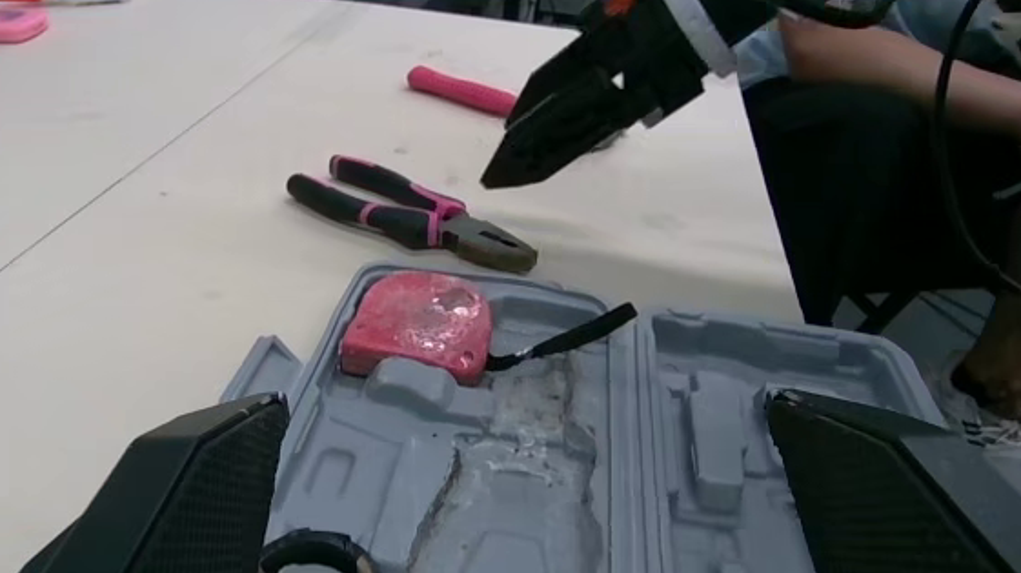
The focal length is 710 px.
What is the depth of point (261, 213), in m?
0.40
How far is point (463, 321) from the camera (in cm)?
30.2
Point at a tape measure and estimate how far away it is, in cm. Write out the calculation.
Location: (415, 319)
Edges: (354, 319), (492, 330)
Size in pixels = sqrt((492 - 354)^2 + (330 - 319)^2) = 138 px
Real size: about 5.8 cm
Depth = focal length * real size / size in pixels = 710 * 5.8 / 138 = 29.8 cm
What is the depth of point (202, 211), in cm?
40.2
